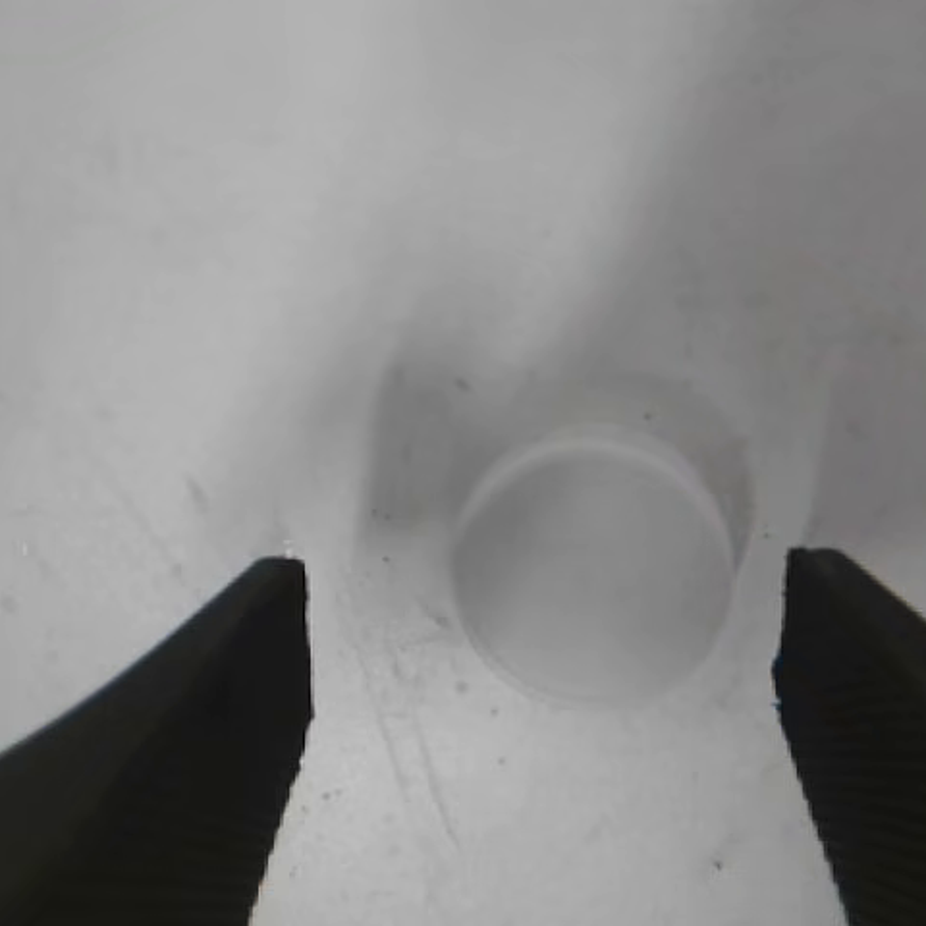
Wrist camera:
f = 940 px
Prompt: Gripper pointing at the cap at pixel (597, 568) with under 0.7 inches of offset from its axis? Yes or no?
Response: yes

